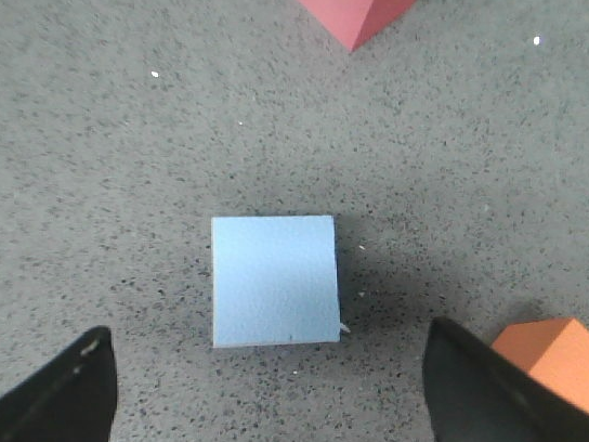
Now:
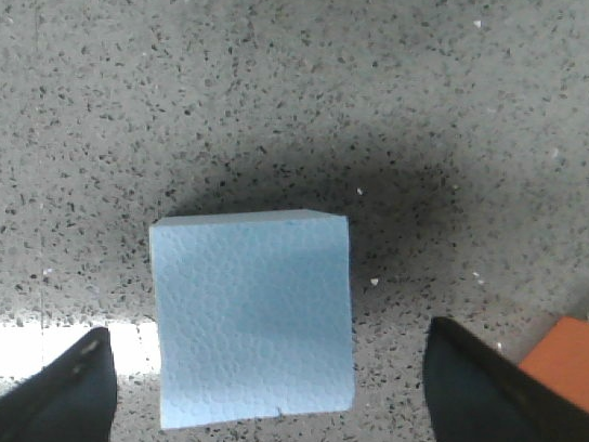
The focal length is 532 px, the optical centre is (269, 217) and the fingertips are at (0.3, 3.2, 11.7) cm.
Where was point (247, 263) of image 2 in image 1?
[270, 241]
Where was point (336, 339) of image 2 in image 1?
[326, 292]
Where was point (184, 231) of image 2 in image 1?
[232, 220]
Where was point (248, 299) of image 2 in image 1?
[270, 263]
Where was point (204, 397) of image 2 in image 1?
[241, 324]
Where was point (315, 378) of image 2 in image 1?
[314, 317]
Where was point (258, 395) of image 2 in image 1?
[277, 326]
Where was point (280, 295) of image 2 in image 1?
[290, 262]
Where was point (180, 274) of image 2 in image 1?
[229, 246]
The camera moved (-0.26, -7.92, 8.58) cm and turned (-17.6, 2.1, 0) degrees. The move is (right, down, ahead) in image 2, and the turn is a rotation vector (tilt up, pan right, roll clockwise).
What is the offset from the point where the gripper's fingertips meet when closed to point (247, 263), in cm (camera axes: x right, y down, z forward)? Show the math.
Match in image 1: (270, 241)
Lens distortion: small
Without the rotation = (270, 241) rotated by (17.6, -2.1, 0) degrees = (250, 74)
Disparity in y = 74 - 263 = -189 px
Pixels from centre = 74 - 217 = -143 px
Depth = (focal length * move down - pixels from centre * move ahead) / disparity = (532 * (-7.92) - (-143) * 8.58) / (-189) = (-4213.44 - (-1226.94)) / (-189) = -2986.5 / (-189) = 15.8 cm
Right of the camera = (x - centre x) * depth / focal length = (247 - 269) * 15.8 / 532 = -0.7 cm
Down from the camera = (y - centre y) * depth / focal length = (263 - 217) * 15.8 / 532 = 1.4 cm
Offset = (right, down, depth) - fingertips = (-0.7, 1.4, 15.8) - (0.3, 3.2, 11.7) = (-1.0, -1.8, 4.1) cm
Between the fingers? no
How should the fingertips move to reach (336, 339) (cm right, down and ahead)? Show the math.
Match in image 1: (326, 292)
Lens distortion: small
Without the rotation = (326, 292) rotated by (17.6, -2.1, 0) degrees = (306, 127)
Disparity in y = 127 - 339 = -212 px
Pixels from centre = 127 - 217 = -90 px
Depth = (focal length * move down - pixels from centre * move ahead) / disparity = (532 * (-7.92) - (-90) * 8.58) / (-212) = (-4213.44 - (-772.2)) / (-212) = -3441.24 / (-212) = 16.2 cm
Right of the camera = (x - centre x) * depth / focal length = (336 - 269) * 16.2 / 532 = 2.0 cm
Down from the camera = (y - centre y) * depth / focal length = (339 - 217) * 16.2 / 532 = 3.7 cm
Offset = (right, down, depth) - fingertips = (2.0, 3.7, 16.2) - (0.3, 3.2, 11.7) = (1.7, 0.5, 4.5) cm
Between the fingers? no
